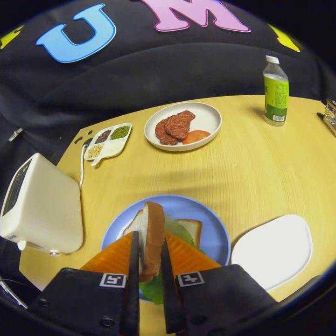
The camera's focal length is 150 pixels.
* **camera depth of the table at (266, 172) (metres):** 0.240
* **distance camera to pixel (156, 61) (metres):** 0.397
* **pixel (62, 159) observed depth (metres):** 0.507
* **depth order pixel (113, 262) vs pixel (217, 248) - farther:** pixel (217, 248)
* **3D distance between the table at (266, 172) and pixel (159, 151) (metres):** 0.241
* **distant one of pixel (159, 151), pixel (88, 155):** pixel (88, 155)
